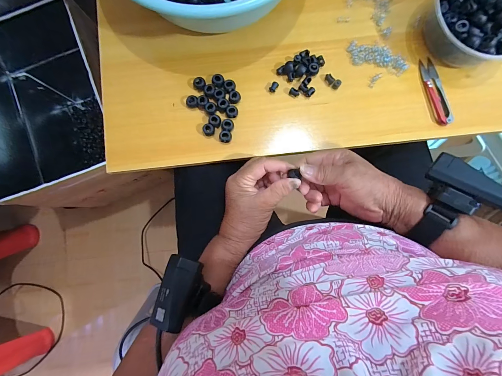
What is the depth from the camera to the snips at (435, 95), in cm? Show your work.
Edges: (421, 60), (443, 125)
Physical span across the view ≈ 10.0 cm
Span in the image = √((443 − 421)² + (125 − 60)²) = 69 px
Focal length ≈ 250 px
Distance = focal length × physical span ÷ span in the image = 250 × 10.0 ÷ 69 = 36.2 cm
